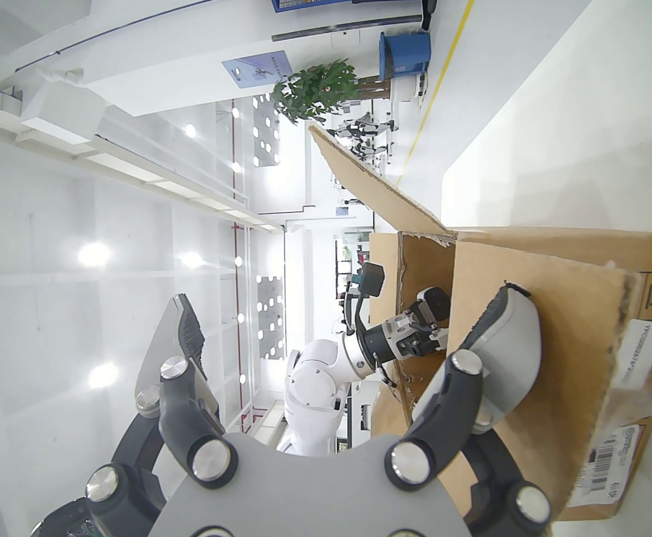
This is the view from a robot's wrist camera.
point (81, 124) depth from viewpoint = 2.594 m
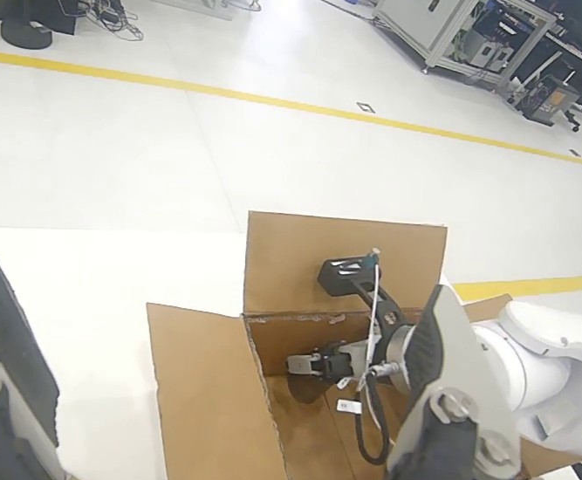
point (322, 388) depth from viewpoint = 0.571 m
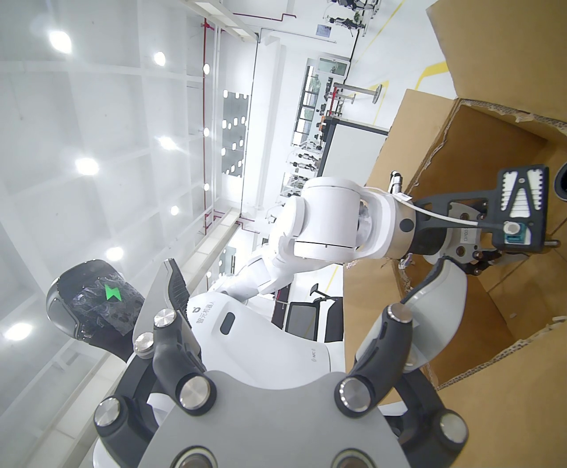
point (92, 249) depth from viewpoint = 3.530 m
